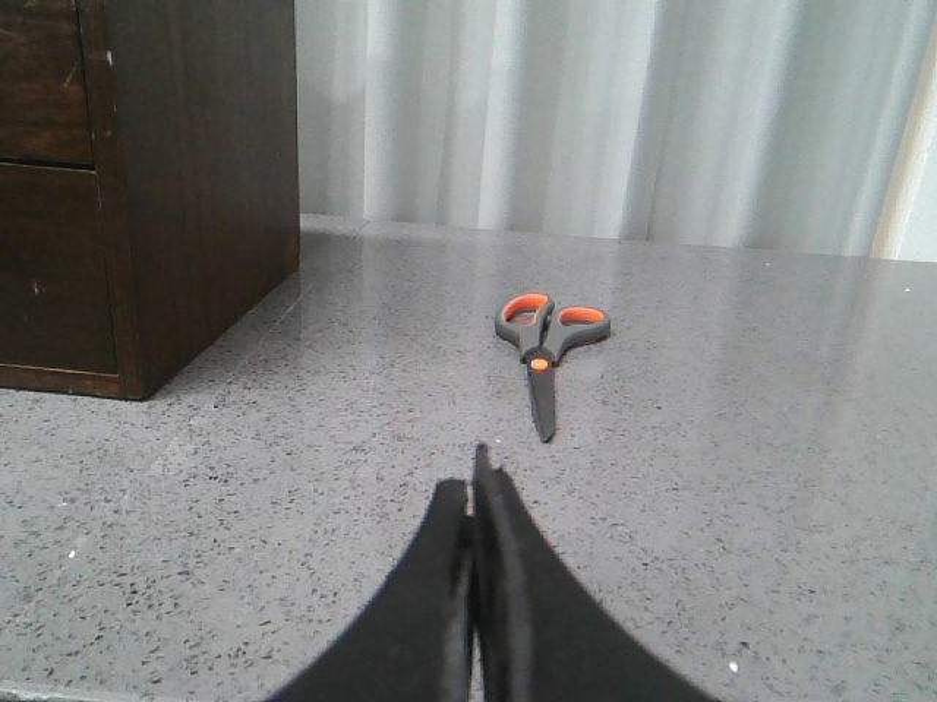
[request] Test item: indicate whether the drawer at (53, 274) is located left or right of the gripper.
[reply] Looks like left.
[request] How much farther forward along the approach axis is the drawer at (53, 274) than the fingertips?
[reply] 226 mm along the approach axis.
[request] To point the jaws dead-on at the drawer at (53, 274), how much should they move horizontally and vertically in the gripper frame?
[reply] It's 195 mm left and 21 mm down.
